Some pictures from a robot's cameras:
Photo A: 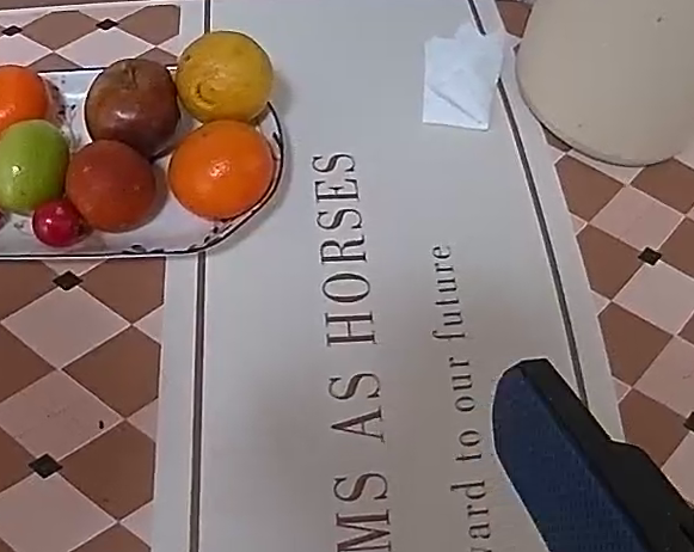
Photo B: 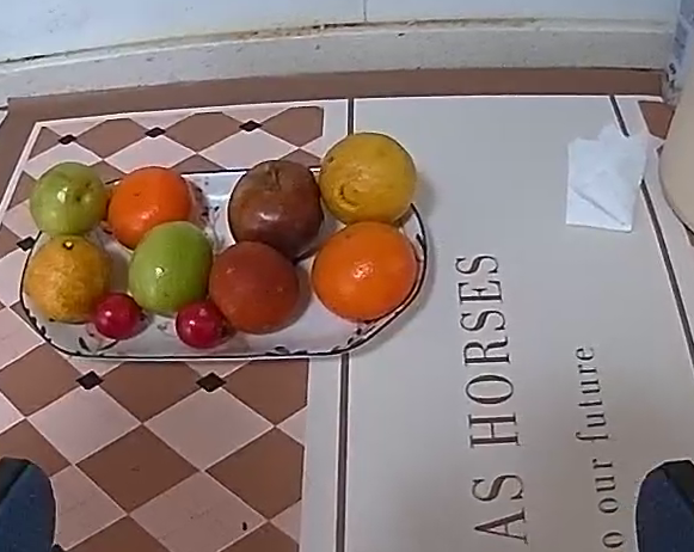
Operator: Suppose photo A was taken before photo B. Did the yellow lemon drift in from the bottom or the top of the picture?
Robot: the top
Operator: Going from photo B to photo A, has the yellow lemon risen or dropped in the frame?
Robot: risen
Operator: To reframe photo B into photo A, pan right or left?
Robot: right
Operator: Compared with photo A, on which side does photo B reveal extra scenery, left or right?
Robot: left
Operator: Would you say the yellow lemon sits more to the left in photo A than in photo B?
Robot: yes
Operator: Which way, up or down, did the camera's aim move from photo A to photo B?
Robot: up
